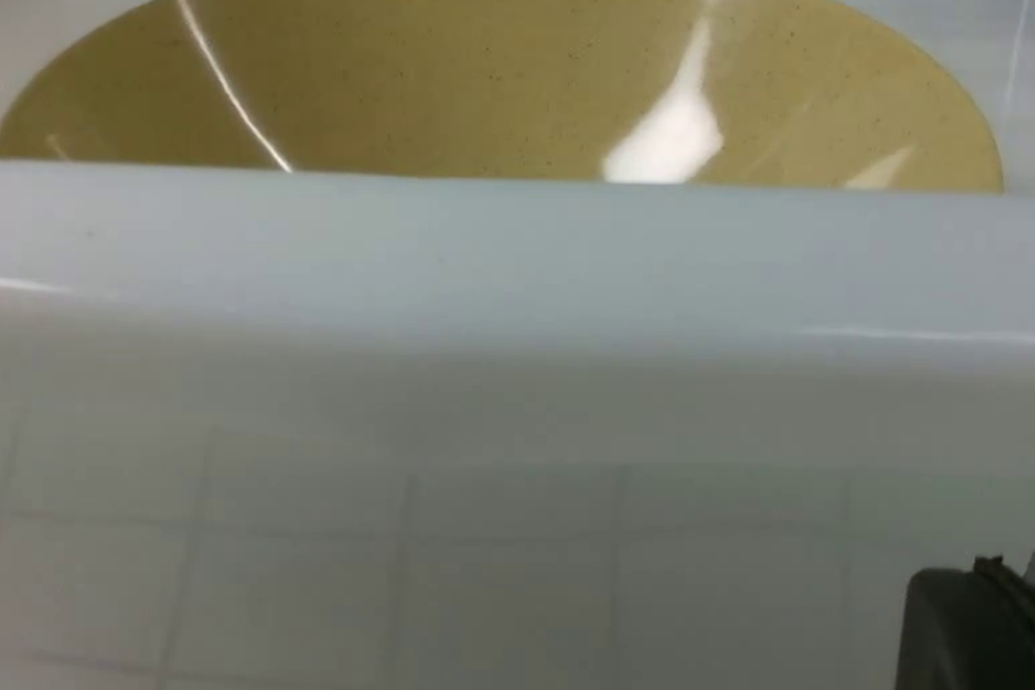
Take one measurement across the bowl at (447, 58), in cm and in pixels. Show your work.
True span ≈ 21.6 cm
Edge pixels: (71, 46), (947, 72)
Span in pixels = sqrt((947 - 71)^2 + (72 - 46)^2) = 876 px
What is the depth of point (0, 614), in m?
0.205
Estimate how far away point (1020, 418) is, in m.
0.117
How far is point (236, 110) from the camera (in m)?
0.328
